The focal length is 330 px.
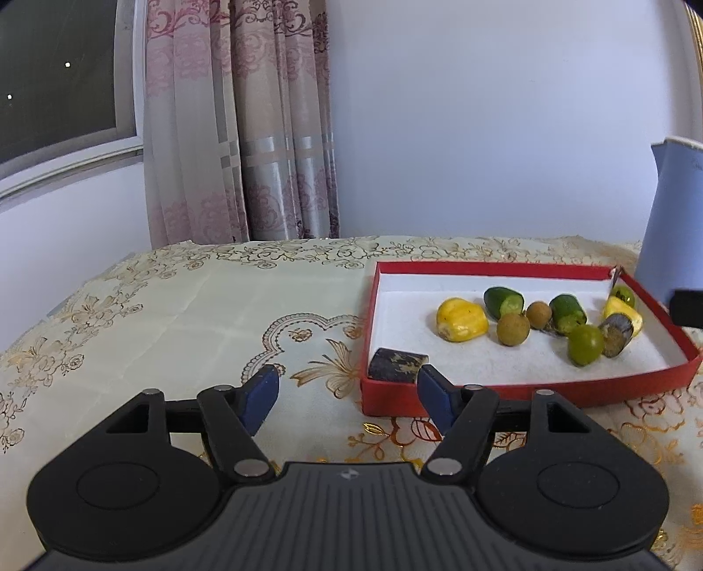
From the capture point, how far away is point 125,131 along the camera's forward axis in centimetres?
65.1

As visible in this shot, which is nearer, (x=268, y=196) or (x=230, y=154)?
(x=230, y=154)

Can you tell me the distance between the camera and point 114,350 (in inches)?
11.14

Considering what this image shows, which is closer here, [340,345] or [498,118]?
[340,345]

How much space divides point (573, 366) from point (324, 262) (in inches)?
13.07

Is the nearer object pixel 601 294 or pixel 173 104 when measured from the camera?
pixel 601 294

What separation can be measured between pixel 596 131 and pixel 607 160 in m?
0.097

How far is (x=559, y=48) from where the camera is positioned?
60.7cm

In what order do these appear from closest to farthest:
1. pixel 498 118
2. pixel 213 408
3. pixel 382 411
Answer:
pixel 213 408, pixel 382 411, pixel 498 118

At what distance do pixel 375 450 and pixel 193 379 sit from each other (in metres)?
0.162

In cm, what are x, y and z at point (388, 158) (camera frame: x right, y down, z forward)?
(13.7, -46.9, 108.7)

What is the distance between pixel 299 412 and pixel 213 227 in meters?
0.627

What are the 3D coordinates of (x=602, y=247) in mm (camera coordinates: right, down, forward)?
(460, -82, 466)

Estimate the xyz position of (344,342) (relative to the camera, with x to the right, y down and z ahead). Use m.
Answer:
(-0.004, 0.044, 0.290)

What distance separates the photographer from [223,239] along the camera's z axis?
739 millimetres

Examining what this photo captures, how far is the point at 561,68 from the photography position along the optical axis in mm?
641

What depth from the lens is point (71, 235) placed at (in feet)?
1.915

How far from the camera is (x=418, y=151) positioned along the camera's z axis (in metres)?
1.024

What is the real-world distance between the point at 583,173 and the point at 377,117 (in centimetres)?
71.8

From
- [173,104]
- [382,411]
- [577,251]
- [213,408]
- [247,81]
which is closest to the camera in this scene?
[213,408]

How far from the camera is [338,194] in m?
1.235

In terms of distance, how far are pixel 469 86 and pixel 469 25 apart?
8.64 inches

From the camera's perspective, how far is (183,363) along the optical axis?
267mm
